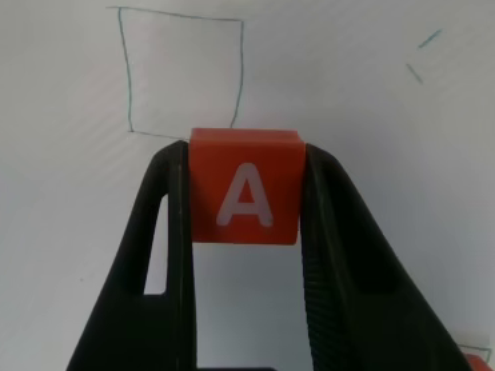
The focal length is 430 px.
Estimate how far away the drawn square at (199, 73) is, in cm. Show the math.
True size: about 4.7 cm
Edge pixels: (127, 73), (243, 73)
Apparent size = 243 - 127 = 116 px
Depth = focal length * true size / apparent size = 430 * 4.7 / 116 = 17.4 cm
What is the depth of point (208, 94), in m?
0.175
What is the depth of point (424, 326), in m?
0.071
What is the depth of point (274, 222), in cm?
11.5
